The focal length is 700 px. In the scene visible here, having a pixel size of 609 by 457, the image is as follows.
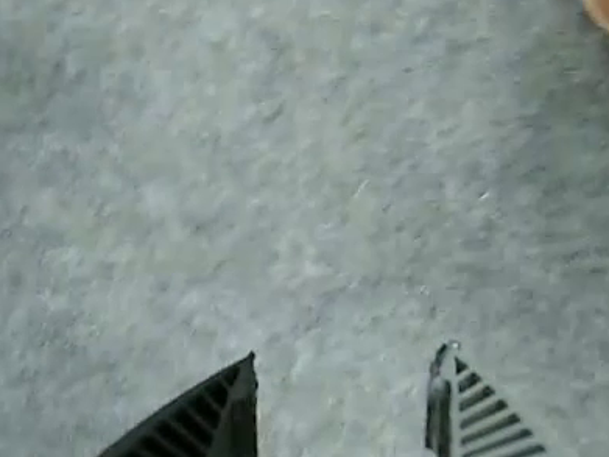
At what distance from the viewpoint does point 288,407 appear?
25.6cm

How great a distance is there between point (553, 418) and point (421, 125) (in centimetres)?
11.2

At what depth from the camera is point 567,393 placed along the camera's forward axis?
0.243 meters

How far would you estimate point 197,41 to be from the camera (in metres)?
0.253

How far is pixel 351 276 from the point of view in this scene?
9.86 inches

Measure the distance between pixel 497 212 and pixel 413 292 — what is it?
0.040 m

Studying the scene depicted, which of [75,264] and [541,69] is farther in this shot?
[75,264]

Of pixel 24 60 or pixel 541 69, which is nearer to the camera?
pixel 541 69

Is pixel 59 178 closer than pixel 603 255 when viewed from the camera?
No

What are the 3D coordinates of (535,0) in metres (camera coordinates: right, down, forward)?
(0.076, -0.074, 0.239)

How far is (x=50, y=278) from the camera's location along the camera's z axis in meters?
0.265

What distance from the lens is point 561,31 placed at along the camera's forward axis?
23.8cm

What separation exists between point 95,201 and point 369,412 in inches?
5.00

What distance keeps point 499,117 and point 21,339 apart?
19.4cm

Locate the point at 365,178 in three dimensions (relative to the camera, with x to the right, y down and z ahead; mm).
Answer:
(21, -17, 248)

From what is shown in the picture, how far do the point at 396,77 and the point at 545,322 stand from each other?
99mm

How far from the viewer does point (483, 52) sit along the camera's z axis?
241 millimetres

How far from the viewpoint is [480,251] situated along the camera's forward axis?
245 millimetres

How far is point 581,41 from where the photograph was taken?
0.238m

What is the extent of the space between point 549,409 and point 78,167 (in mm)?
190

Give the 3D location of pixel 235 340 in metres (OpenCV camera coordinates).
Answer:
(-0.025, 0.041, 0.257)
